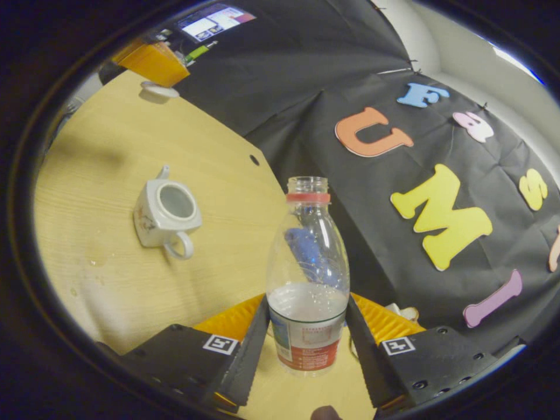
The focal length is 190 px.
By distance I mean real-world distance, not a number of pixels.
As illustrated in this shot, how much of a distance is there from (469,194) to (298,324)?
0.807 metres

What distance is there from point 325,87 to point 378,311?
1207mm

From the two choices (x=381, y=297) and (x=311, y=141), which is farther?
(x=311, y=141)

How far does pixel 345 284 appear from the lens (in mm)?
109

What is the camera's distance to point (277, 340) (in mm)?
111

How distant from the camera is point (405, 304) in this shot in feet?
1.481

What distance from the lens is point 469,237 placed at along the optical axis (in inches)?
15.63

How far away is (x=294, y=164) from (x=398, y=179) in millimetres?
453

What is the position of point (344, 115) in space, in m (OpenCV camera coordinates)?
(0.301, -0.547, 0.785)

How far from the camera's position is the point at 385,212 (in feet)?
1.897

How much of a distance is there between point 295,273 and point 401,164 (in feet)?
2.375

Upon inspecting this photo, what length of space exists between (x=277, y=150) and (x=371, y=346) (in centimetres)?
96.8

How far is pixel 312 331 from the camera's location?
3.81 inches

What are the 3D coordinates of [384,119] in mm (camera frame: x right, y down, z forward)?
(478, -504, 697)

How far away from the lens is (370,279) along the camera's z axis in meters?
0.541

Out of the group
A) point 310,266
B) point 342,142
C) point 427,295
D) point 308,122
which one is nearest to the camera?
point 310,266

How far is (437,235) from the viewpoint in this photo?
0.469m

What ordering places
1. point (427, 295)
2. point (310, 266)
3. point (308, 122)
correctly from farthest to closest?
1. point (308, 122)
2. point (427, 295)
3. point (310, 266)

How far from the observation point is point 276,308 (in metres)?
0.107

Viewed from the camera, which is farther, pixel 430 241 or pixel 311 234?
pixel 430 241

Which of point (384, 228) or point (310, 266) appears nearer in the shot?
point (310, 266)

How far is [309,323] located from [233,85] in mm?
1017

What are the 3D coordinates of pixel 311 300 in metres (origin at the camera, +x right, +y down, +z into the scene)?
(0.018, 0.063, 0.101)
